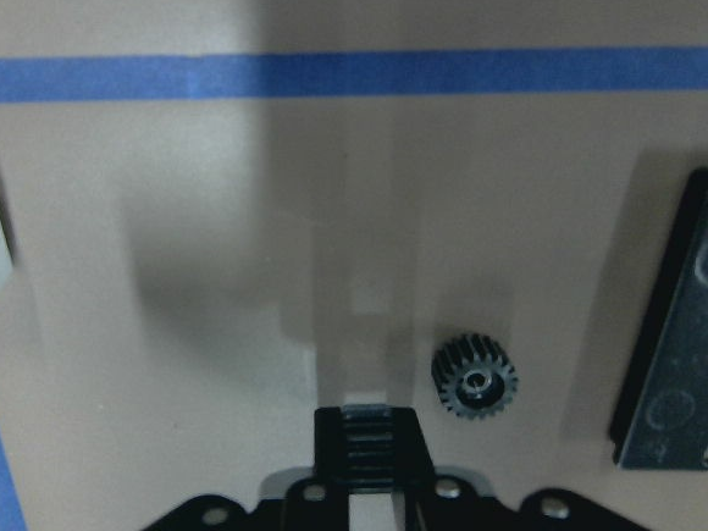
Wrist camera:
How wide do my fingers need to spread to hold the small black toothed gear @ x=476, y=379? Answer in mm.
22 millimetres
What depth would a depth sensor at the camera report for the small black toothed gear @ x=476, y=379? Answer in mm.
162 millimetres
